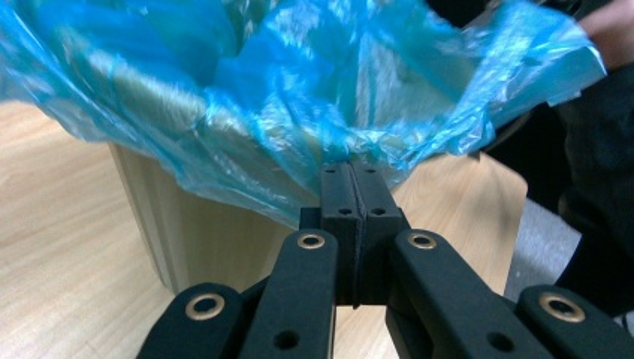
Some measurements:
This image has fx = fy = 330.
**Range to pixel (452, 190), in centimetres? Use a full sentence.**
In this image, the depth of pixel (452, 190) is roughly 43.5 centimetres.

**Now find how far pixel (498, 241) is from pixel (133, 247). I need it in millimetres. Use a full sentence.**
In the real scene, pixel (133, 247) and pixel (498, 241) are separated by 391 millimetres, point to point.

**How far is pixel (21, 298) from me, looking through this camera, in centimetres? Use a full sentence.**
The camera is separated from pixel (21, 298) by 21.9 centimetres.

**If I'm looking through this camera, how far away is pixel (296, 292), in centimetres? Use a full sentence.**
The distance between the lens and pixel (296, 292) is 5.8 centimetres.

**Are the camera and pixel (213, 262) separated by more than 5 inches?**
yes

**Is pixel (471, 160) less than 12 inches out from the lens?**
no

